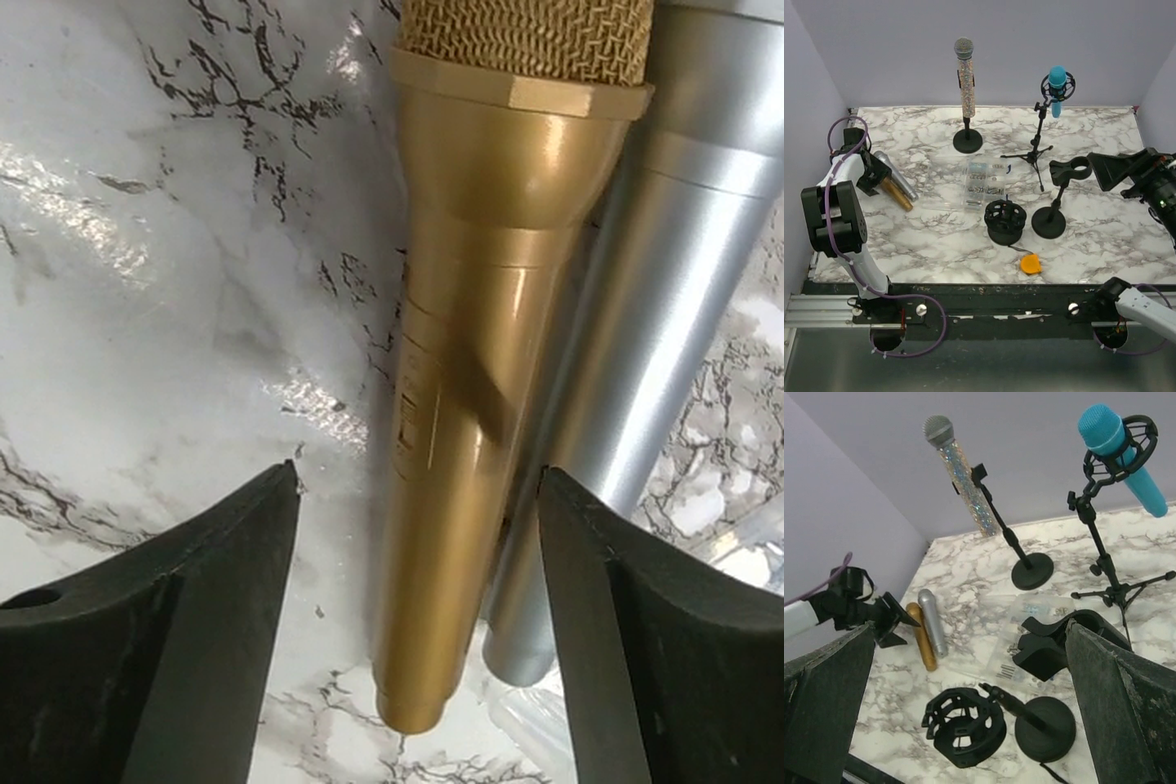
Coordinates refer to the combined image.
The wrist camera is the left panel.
- camera range to the gold microphone at (472, 407): 14 cm
